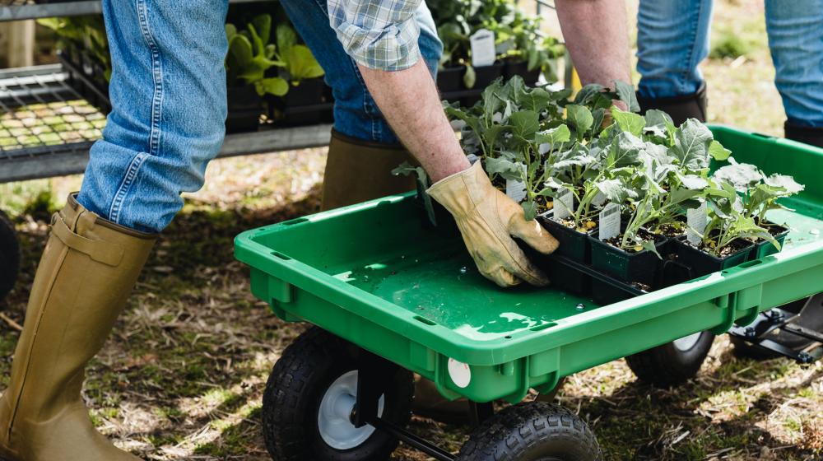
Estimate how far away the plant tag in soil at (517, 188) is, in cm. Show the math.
Edge pixels: (516, 177), (516, 202)
Actual size ≈ 3.5 cm
Size in pixels = 202 − 177 = 25 px
Focal length ≈ 2180 px
Depth = focal length × actual size / size in pixels = 2180 × 3.5 / 25 = 305.2 cm
